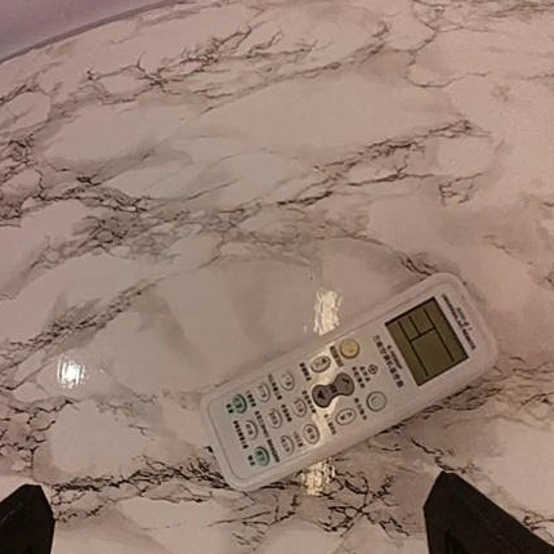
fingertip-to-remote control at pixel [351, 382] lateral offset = 4.8 cm right.
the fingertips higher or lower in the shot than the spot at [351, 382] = Lower.
